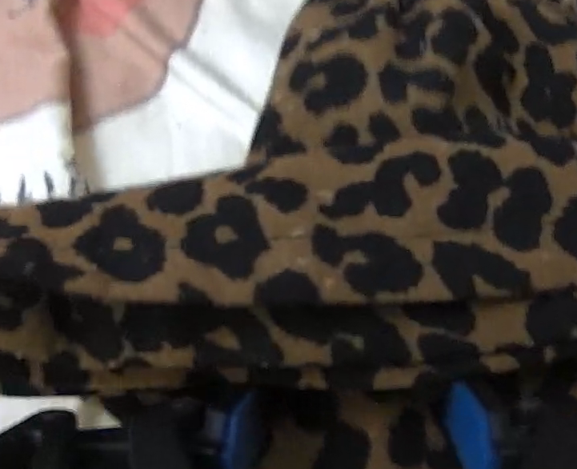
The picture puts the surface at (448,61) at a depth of 6.4 inches.
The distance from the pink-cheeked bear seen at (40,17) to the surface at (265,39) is 3.9 inches.
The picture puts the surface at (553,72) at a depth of 6.9 inches.
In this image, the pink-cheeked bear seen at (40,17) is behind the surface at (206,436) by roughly 5.2 inches.
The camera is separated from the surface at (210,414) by 4.0 inches.
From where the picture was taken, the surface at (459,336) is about 4.5 inches away.
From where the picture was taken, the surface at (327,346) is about 4.4 inches away.
